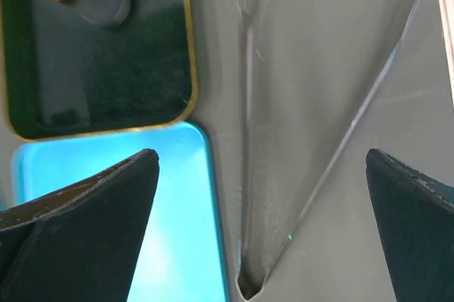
Question: Is moving the gripper left a move toward the black tray located at (x=77, y=78)? Write 1 for yes and 0 for no.
Answer: 1

Question: Does the gripper undershoot the black tray located at (x=77, y=78) with its fingertips when it advances 83 mm in its pointing direction? Write 1 for yes and 0 for no.
Answer: 1

